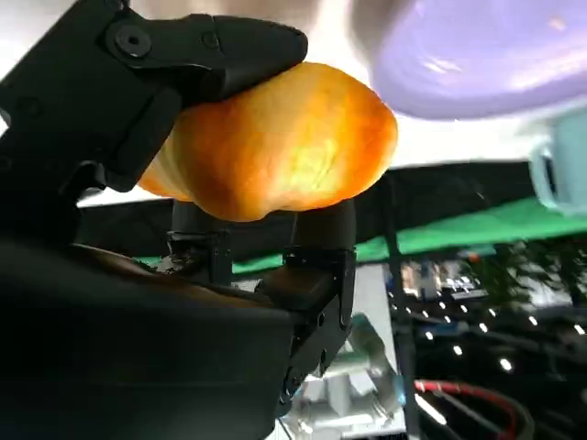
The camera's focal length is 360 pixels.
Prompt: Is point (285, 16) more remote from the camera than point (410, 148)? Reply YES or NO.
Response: NO

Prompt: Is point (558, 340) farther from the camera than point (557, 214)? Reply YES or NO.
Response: YES

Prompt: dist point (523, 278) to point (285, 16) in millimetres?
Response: approximately 4222 mm

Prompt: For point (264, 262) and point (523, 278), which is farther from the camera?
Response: point (523, 278)

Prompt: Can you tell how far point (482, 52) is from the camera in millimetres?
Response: approximately 203 mm

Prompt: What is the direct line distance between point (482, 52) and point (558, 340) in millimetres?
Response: approximately 4958 mm

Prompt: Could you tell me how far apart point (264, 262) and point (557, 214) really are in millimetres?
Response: approximately 662 mm

